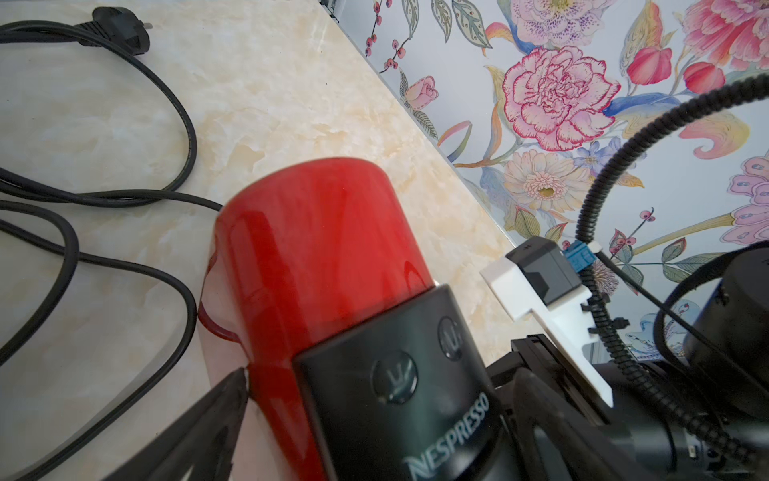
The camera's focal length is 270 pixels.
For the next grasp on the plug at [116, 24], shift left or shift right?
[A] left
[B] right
[A] left
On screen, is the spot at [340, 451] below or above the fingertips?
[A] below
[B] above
[A] below
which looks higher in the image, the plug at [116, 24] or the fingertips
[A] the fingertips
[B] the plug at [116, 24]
[B] the plug at [116, 24]
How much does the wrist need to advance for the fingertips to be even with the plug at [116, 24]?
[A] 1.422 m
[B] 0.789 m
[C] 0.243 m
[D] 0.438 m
[C] 0.243 m
